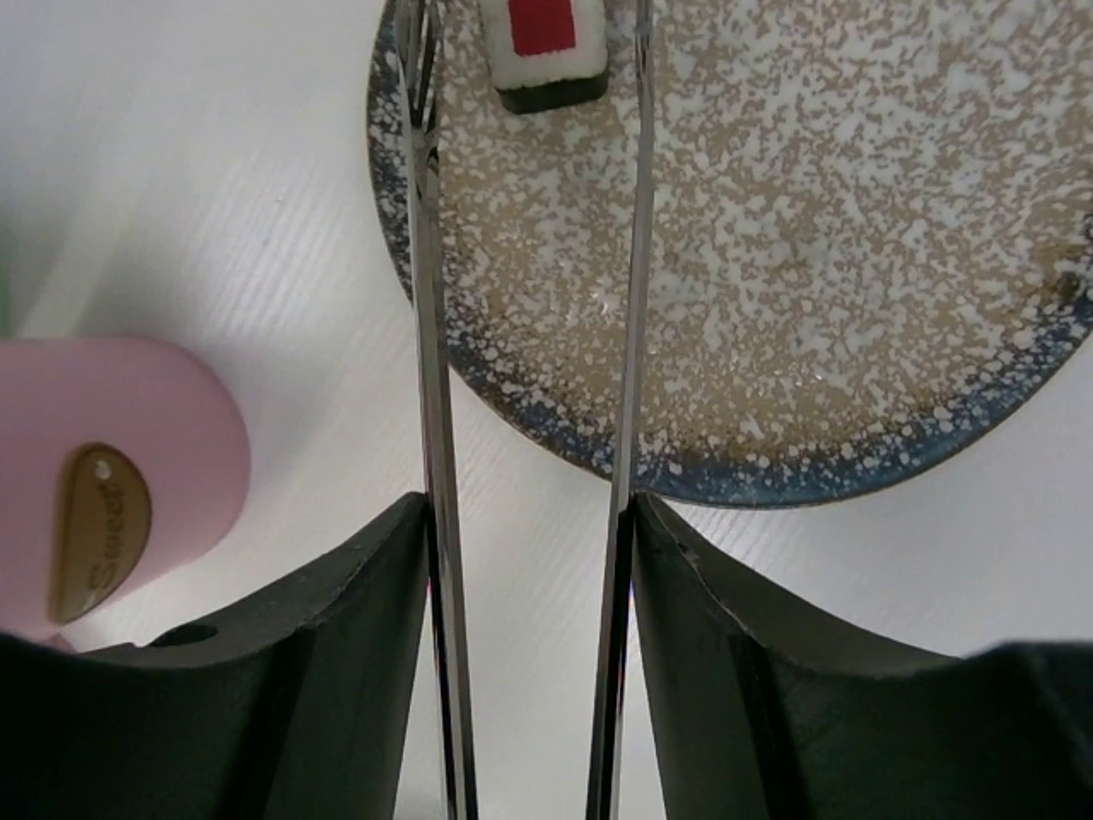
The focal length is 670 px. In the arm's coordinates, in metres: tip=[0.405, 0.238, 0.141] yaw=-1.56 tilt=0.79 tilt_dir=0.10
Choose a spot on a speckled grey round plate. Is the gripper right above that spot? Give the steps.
Speckled grey round plate: pixel (875, 231)
Spot straight below the gripper: (558, 445)
Offset right in the image ≈ 0.115 m
Offset up in the image ≈ 0.081 m
Image right, in the arm's axes = (cos(yaw), sin(yaw)) = (cos(-1.56), sin(-1.56)) = (0.011, -1.000)
Image up, in the arm's axes = (-sin(yaw), cos(yaw)) = (1.000, 0.011)
Move = offset right · image right + offset up · image up = 0.115 · (0.011, -1.000) + 0.081 · (1.000, 0.011) = (0.082, -0.114) m
Target = tip + move = (0.405, 0.238) + (0.082, -0.114) = (0.487, 0.124) m
Length of the move = √(0.082² + (-0.114)²) = 0.140 m
Lined up (within 0.02 m)? 0.140 ≥ 0.02, so no
